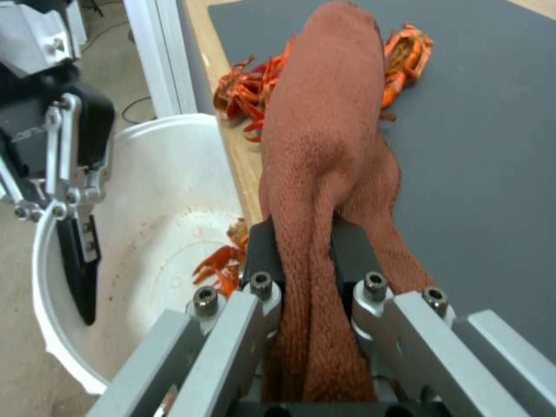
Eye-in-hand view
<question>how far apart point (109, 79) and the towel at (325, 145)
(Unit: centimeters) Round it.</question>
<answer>around 234cm</answer>
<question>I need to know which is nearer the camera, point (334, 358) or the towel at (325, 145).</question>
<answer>point (334, 358)</answer>
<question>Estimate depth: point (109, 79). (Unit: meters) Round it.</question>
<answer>around 1.99m</answer>
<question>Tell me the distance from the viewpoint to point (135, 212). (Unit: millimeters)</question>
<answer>around 273mm</answer>
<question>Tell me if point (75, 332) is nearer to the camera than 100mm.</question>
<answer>no</answer>
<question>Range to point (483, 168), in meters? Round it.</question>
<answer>around 0.21m</answer>
